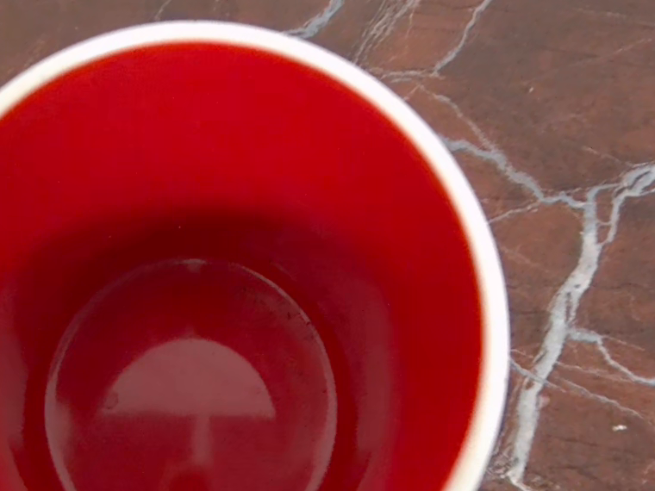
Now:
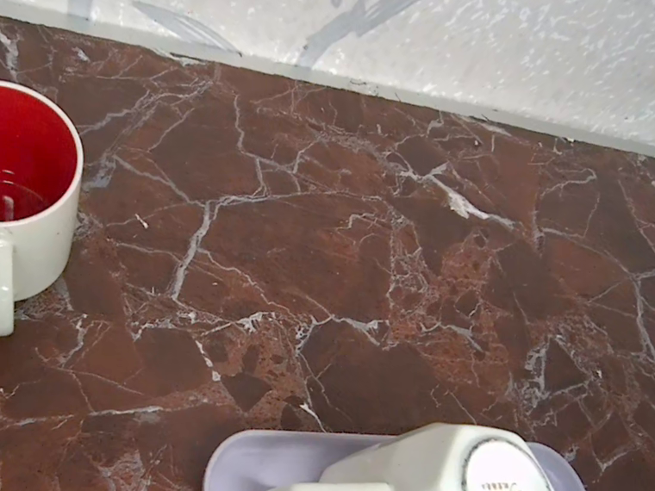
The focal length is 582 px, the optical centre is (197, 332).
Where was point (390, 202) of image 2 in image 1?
out of view
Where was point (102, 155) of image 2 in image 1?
hidden
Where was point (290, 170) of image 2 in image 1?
out of view
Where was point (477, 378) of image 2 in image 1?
out of view
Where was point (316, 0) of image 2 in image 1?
out of view
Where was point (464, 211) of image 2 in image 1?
out of view
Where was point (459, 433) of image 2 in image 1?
out of view
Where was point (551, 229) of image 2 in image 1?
out of view
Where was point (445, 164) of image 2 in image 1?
out of view
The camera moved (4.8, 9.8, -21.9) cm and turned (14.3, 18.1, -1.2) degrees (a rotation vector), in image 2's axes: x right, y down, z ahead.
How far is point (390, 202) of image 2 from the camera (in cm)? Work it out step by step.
Match in image 1: out of view, so can't triangulate
Depth ≈ 47.0 cm
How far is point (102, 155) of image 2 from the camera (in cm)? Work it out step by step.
Match in image 1: hidden, so can't triangulate
Depth ≈ 40.7 cm
